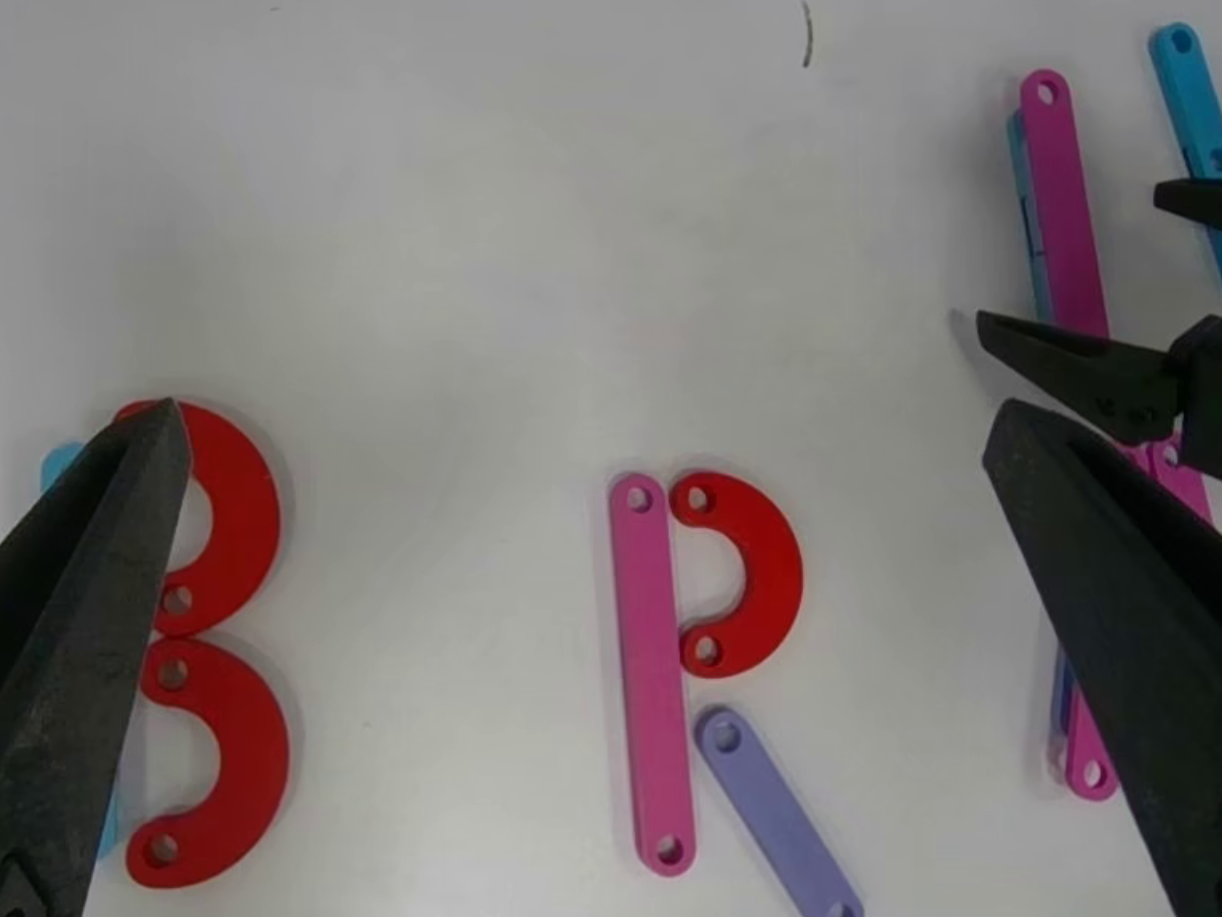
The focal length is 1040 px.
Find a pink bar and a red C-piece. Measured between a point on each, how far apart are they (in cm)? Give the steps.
Pink bar: pixel (643, 572), depth ≈ 34.2 cm
Red C-piece: pixel (714, 504), depth ≈ 35.3 cm
Gap across the image ≈ 3.4 cm
Depth gap = 35.3 − 34.2 = 1.1 cm
Straight-line distance = √(gap across the image² + depth gap²) = √(3.4² + 1.1²) = 3.6 cm
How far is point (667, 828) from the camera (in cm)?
33.1
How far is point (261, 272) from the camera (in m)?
0.338
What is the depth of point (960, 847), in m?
0.357
